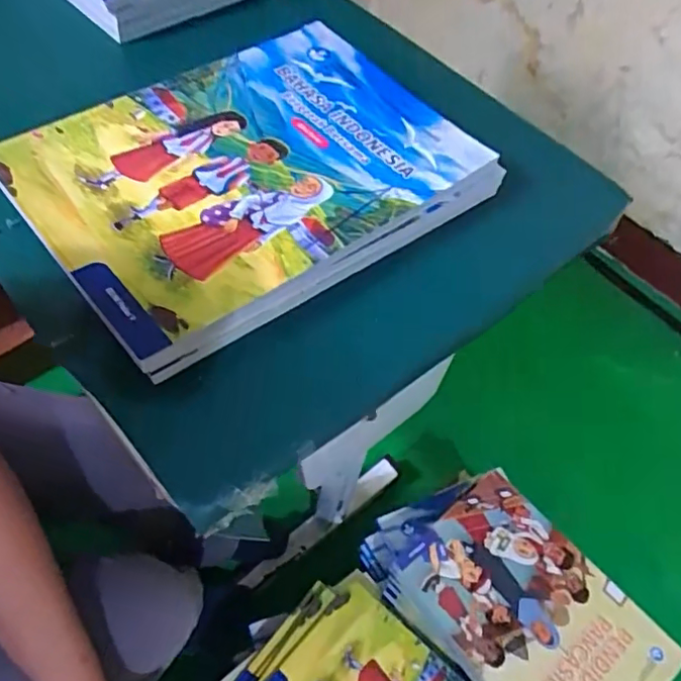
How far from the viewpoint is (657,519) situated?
119.2 centimetres

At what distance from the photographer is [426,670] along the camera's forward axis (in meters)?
0.640

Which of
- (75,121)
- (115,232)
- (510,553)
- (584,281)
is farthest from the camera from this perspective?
(584,281)

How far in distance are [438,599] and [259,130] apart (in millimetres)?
550

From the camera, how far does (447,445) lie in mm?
1129

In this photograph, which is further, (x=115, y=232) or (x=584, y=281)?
(x=584, y=281)

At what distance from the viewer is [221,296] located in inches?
13.37

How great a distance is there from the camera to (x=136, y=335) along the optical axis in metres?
0.315

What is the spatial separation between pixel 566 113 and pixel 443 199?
42.15 inches

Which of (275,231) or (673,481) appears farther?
(673,481)

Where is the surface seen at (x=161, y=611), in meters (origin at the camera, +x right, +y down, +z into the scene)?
(-0.158, 0.239, 0.511)

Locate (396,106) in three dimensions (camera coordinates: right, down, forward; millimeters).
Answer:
(42, -178, 455)

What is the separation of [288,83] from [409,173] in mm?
126

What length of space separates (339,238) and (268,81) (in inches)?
6.52

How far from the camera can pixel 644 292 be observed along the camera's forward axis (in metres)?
1.365

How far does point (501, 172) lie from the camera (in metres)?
0.443

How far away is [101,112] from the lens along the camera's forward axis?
0.413 meters

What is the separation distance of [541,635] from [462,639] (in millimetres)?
98

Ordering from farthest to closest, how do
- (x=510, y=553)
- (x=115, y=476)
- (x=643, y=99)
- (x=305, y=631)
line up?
(x=643, y=99)
(x=510, y=553)
(x=305, y=631)
(x=115, y=476)

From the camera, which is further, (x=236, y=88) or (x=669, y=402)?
(x=669, y=402)

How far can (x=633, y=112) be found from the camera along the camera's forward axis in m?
1.192

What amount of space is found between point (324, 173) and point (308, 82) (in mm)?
101

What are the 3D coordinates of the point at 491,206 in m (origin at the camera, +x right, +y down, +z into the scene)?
(0.115, -0.102, 0.457)
